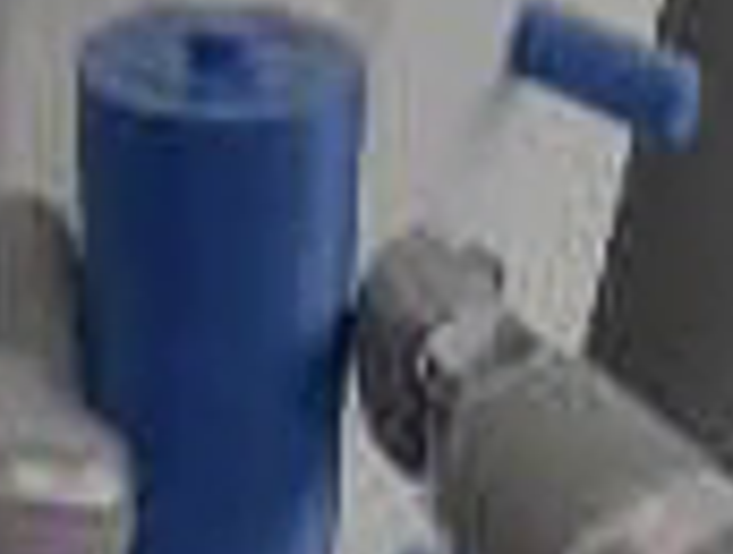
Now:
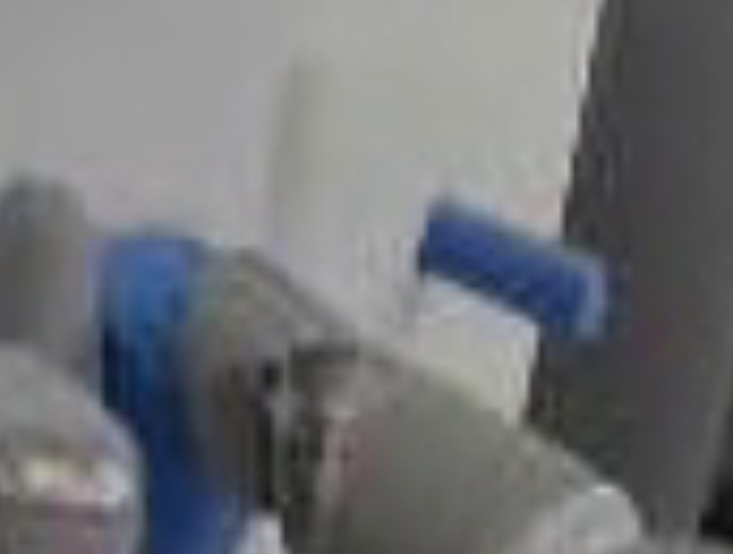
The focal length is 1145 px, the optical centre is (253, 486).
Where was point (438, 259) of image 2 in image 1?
[530, 63]
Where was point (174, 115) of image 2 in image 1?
out of view
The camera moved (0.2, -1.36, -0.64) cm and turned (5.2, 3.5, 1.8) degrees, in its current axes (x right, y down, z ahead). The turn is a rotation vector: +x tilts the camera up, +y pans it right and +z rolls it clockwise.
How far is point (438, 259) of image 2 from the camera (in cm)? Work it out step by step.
Same point in image 1: (530, 63)
Lens distortion: too large to triangulate
Depth by eye ≈ 26.3 cm
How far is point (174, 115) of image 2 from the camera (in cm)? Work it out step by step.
Same point in image 1: out of view, so can't triangulate
Depth by eye ≈ 18.8 cm
